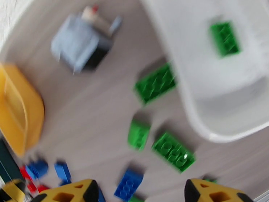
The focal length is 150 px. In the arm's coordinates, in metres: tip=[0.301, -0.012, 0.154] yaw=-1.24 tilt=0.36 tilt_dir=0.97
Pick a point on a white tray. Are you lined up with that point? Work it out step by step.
White tray: at (195, 109)
Going straight down, the gripper lands at: (165, 132)
Error right in the image ≈ 0.035 m
Error up in the image ≈ 0.040 m
Image right, in the arm's axes = (cos(yaw), sin(yaw)) = (cos(-1.24), sin(-1.24)) = (0.325, -0.946)
Image up, in the arm's axes = (-sin(yaw), cos(yaw)) = (0.946, 0.325)
Move = error right · image right + error up · image up = 0.035 · (0.325, -0.946) + 0.040 · (0.946, 0.325) = (0.049, -0.020) m
Target = tip + move = (0.301, -0.012) + (0.049, -0.020) = (0.350, -0.032) m
Distance to move = √(0.049² + (-0.020)²) = 0.053 m
Lined up (within 0.02 m)? 0.053 ≥ 0.02, so no
